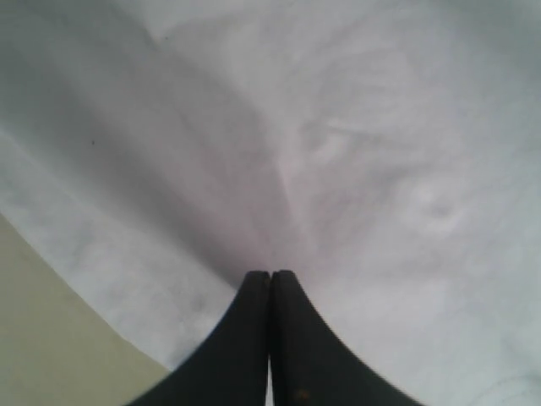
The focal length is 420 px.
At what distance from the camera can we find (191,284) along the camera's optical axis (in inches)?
7.72

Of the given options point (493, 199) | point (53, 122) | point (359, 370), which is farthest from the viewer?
point (53, 122)

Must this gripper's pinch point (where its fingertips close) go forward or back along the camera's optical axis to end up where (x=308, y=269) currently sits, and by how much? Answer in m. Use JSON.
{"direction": "forward", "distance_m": 0.063}

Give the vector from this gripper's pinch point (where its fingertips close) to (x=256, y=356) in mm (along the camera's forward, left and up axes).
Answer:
(-45, 2, 2)

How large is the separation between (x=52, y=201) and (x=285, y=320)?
0.556 ft

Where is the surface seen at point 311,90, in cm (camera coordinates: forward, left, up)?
(17.5, -1.8, 4.1)

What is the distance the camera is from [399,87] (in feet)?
0.543

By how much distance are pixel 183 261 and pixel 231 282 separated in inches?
0.99

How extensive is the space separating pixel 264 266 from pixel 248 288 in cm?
8.4

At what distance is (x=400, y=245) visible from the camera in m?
0.172

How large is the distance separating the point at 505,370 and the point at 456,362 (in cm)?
1.8

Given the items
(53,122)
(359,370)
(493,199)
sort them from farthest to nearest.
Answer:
(53,122) → (493,199) → (359,370)

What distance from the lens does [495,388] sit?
16.7 cm

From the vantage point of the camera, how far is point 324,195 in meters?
0.178

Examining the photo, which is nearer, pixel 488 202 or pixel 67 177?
pixel 488 202

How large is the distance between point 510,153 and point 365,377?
124mm

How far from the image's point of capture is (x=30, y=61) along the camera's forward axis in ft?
0.678

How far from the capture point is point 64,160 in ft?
0.680

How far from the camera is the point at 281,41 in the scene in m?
0.175

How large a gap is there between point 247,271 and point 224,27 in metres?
0.108

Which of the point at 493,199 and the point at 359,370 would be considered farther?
the point at 493,199

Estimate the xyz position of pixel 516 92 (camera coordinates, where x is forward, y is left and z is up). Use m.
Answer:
(0.155, -0.091, 0.035)

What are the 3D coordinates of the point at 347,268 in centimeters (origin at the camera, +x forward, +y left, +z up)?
(17.9, -3.3, -3.5)

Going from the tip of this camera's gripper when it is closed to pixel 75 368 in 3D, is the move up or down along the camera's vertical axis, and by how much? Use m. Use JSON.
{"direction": "down", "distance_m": 0.065}

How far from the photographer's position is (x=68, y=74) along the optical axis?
0.662 ft

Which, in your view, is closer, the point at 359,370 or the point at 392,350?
the point at 359,370

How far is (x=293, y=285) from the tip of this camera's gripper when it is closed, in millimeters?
18
